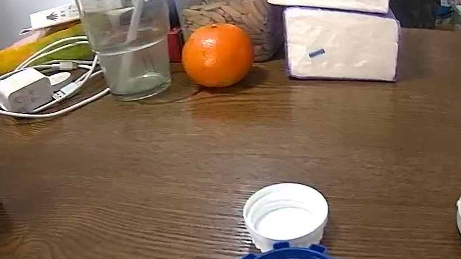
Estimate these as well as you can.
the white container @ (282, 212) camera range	0.203 metres
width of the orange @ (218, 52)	0.064 metres
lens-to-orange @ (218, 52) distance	0.344 metres
